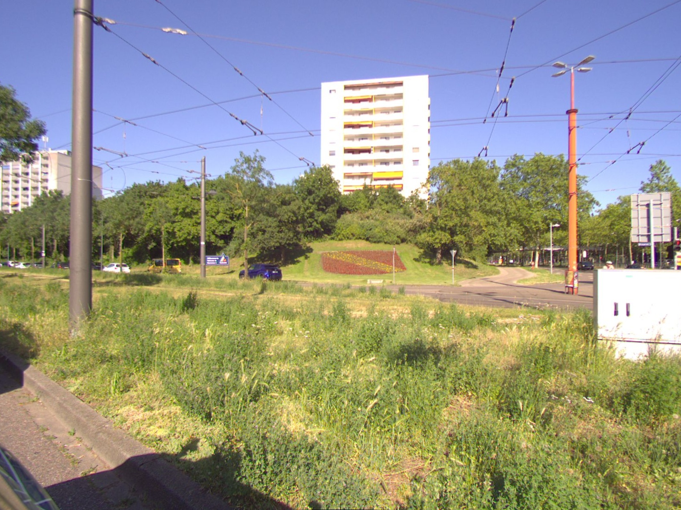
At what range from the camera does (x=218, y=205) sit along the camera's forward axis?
65834 mm

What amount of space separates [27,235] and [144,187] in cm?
1599

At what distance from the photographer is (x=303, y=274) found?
44553mm

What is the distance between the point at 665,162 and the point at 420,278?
3755 centimetres

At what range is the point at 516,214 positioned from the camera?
7153 cm

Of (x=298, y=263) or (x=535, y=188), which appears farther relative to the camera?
(x=535, y=188)

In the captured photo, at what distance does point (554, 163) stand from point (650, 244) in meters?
43.9

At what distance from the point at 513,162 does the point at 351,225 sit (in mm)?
35752

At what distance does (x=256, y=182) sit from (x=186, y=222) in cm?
3125

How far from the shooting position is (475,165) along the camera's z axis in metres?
73.6

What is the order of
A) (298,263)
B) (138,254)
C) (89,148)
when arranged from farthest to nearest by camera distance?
(138,254) → (298,263) → (89,148)

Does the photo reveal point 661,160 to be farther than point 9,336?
Yes

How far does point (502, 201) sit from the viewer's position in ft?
231

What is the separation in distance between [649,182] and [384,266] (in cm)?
3693

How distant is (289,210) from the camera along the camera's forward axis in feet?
144

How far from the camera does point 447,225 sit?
4363cm

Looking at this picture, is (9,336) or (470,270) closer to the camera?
(9,336)

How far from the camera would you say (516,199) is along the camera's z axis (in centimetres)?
7346

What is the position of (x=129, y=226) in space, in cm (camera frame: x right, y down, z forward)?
(-1853, -242, 3756)

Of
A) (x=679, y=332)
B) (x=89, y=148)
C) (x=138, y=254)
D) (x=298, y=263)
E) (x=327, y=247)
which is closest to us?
(x=679, y=332)

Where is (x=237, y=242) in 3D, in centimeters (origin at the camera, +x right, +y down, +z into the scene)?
(-1333, -152, 5515)

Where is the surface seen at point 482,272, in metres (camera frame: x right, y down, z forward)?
(16.76, 2.01, 49.84)

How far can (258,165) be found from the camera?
25412mm
